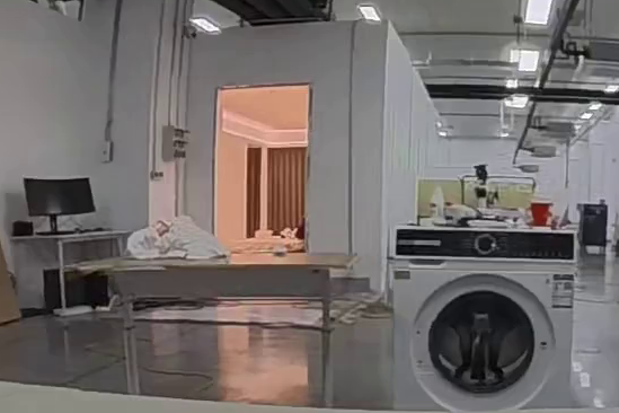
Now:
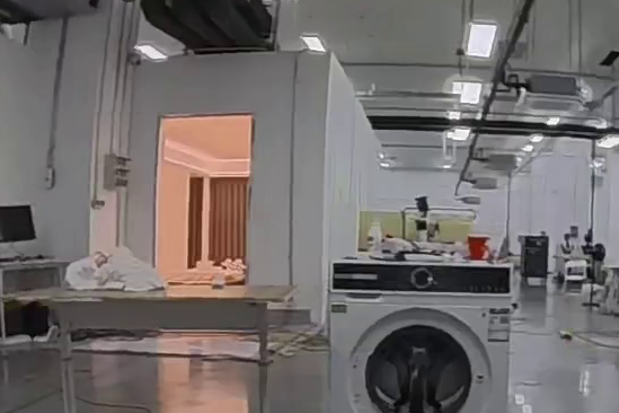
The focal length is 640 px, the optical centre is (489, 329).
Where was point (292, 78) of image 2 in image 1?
[349, 48]
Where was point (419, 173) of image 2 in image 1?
[478, 141]
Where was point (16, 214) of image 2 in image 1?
[75, 187]
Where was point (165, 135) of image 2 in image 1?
[222, 107]
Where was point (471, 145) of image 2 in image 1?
[530, 112]
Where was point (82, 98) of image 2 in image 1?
[139, 72]
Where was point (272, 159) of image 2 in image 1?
[330, 129]
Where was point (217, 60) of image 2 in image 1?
[273, 31]
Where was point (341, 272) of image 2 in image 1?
[404, 238]
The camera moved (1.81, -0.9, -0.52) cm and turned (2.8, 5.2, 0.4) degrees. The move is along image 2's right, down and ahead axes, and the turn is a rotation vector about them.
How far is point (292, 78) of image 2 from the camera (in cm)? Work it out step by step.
In image 1: (349, 48)
Lens distortion: too large to triangulate
Estimated depth ≈ 652.2 cm
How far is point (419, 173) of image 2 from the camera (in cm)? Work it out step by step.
In image 1: (478, 141)
Lens distortion: small
Corrected for the turn = (478, 141) rotated by (-2.8, -5.2, -0.4) degrees = (419, 174)
Disparity in y = 174 − 173 = 1 px, too small to triangulate
Estimated depth ≈ 817.7 cm
